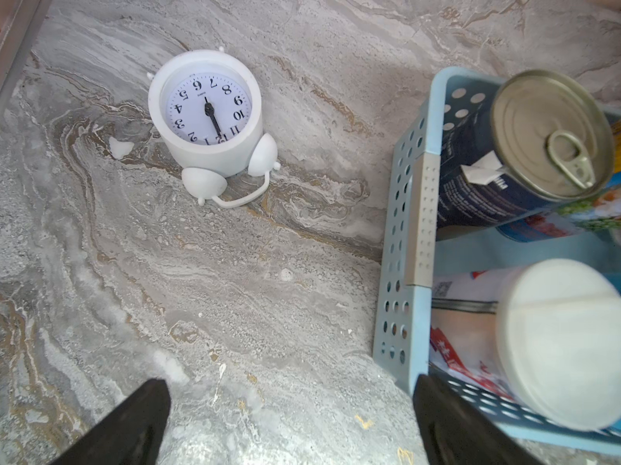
Q: Compute the left/right, up/down and forward/back components of the move to the white-lidded can located at (537, 330), in the hand frame.
(1) right 10 centimeters, up 1 centimeter, forward 2 centimeters
(2) left 10 centimeters, up 1 centimeter, forward 2 centimeters
A: 1
Q: In the picture from the camera on the wrist, what's the up/down difference between the white clock located at (203, 92) and the gripper's direction line?
(1) up 9 centimeters
(2) down 9 centimeters
A: 1
Q: Does the light blue basket located at (483, 250) appear on the left or right relative to the tool tip?
(1) left
(2) right
A: 2
